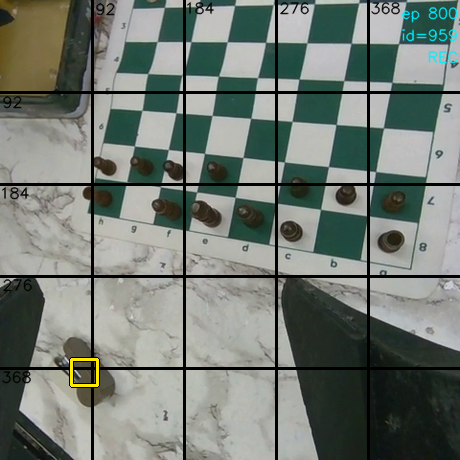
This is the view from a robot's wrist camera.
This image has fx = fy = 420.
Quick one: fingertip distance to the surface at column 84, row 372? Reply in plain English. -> The straight-line distance between the gripper tips and the surface at column 84, row 372 is 268mm.
